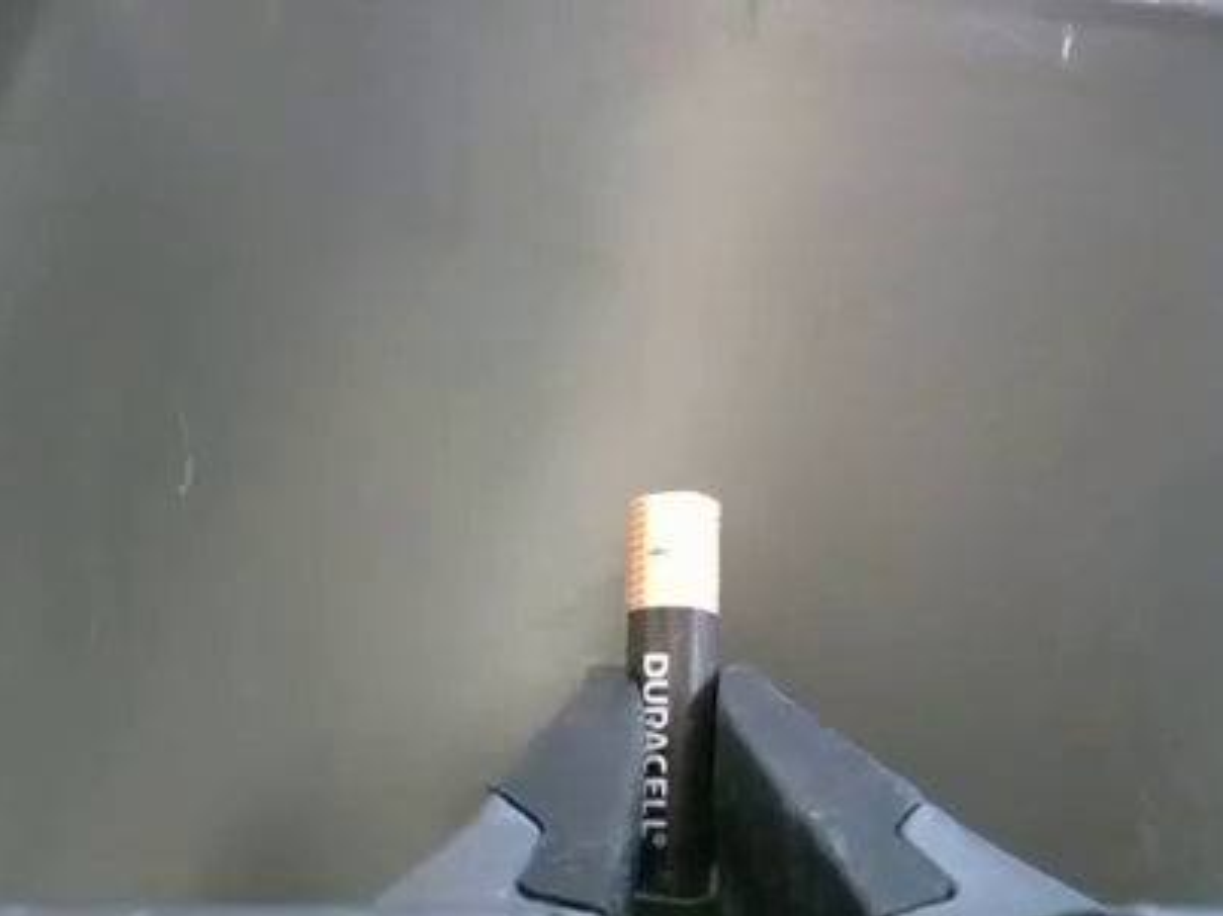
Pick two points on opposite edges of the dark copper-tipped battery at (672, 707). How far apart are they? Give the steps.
Real size ≈ 4.4 cm
Endpoints: (672, 492), (672, 899)
Size in pixels = 899 - 492 = 407 px
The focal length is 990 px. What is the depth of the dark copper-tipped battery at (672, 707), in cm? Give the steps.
Distance from the camera = focal length × real size / size in pixels = 990 × 4.4 / 407 = 10.7 cm
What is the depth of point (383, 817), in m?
0.11
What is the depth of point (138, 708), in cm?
11.7
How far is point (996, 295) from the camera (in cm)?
12.2
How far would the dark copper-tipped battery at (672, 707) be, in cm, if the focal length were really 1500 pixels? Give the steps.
Distance from the camera = focal length × real size / size in pixels = 1500 × 4.4 / 407 = 16.2 cm
